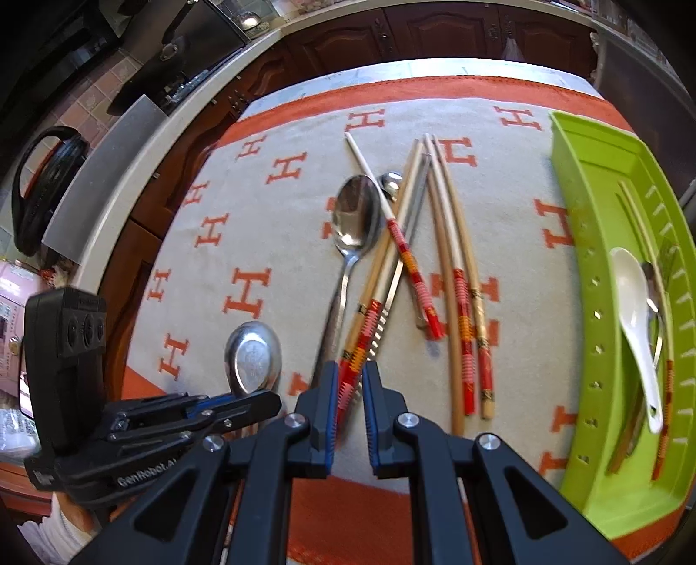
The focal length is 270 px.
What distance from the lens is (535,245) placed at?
0.494 feet

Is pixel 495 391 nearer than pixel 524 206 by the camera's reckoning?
Yes

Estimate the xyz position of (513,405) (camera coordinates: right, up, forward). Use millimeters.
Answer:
(97, -62, 125)

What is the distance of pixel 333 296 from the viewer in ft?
0.622

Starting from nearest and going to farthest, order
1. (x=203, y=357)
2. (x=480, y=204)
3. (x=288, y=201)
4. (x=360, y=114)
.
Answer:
(x=480, y=204)
(x=203, y=357)
(x=288, y=201)
(x=360, y=114)

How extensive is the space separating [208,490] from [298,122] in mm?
392

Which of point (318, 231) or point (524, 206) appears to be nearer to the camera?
point (524, 206)

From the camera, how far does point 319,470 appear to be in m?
0.067

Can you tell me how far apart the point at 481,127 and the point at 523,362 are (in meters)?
0.224

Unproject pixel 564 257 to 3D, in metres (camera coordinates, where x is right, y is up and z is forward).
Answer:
(0.152, 0.030, 0.140)

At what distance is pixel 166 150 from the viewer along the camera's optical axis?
0.342 meters

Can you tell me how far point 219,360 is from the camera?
0.206m

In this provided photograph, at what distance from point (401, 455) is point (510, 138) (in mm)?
272

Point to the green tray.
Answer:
(609, 174)

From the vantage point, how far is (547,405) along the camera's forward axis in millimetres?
116

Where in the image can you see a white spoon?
[630,304]

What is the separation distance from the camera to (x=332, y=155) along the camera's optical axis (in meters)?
0.249

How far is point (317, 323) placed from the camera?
18.7 centimetres

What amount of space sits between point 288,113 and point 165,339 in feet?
1.180
